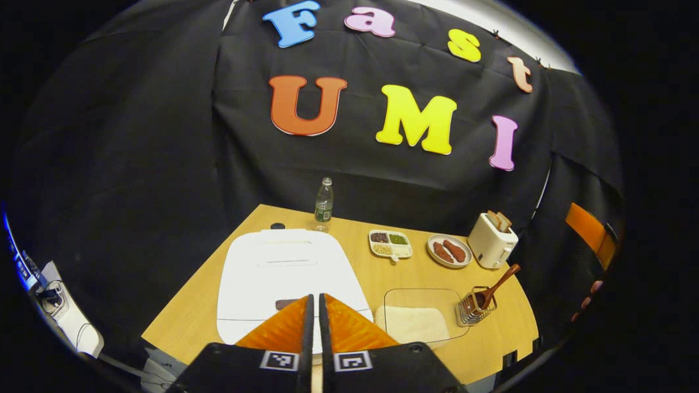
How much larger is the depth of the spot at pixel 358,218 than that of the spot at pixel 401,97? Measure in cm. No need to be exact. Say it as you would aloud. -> Twenty centimetres.
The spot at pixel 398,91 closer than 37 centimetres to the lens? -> No.
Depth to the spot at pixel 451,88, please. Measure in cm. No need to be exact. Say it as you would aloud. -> Sixty-eight centimetres.
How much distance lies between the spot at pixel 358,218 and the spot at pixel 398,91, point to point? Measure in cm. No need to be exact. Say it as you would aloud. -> Sixty-four centimetres.
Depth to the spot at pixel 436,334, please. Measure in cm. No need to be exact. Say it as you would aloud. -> Thirty-four centimetres.
